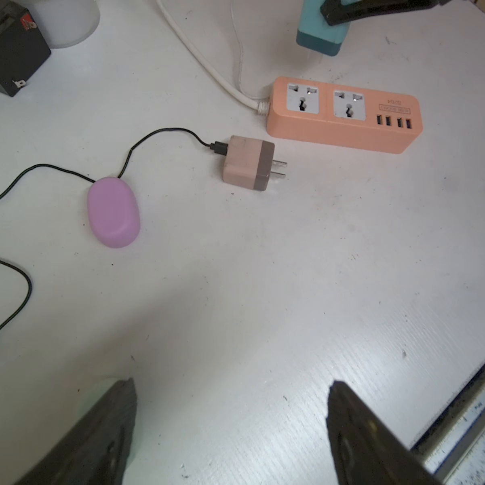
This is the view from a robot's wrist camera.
The real-world length of the orange power strip comes to approximately 15.7 cm.
The estimated depth of the connector near (x=249, y=162) from the camera is 25.7 cm.
